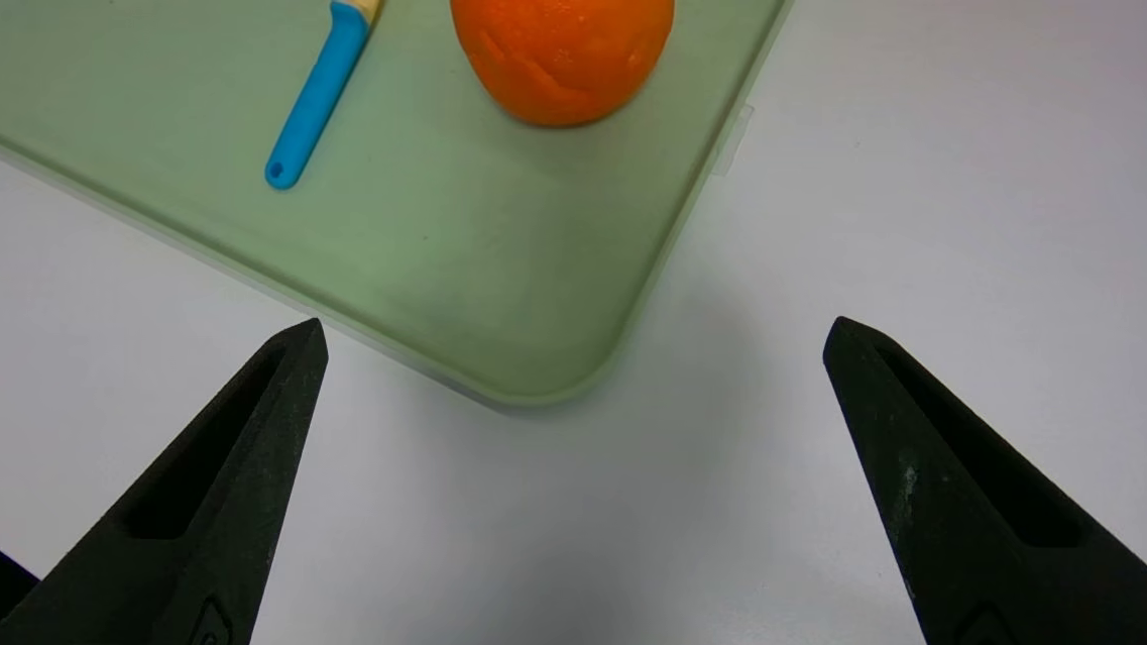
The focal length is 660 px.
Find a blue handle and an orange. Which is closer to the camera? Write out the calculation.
Blue handle: pixel (347, 36), depth ≈ 26.3 cm
Orange: pixel (563, 54), depth ≈ 19.6 cm
Depths: 19.6 < 26.3
Closer to the camera: orange
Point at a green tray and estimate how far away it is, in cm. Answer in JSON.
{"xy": [468, 230], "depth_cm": 24.9}
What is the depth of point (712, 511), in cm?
21.5
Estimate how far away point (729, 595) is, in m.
0.21
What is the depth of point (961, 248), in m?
0.22
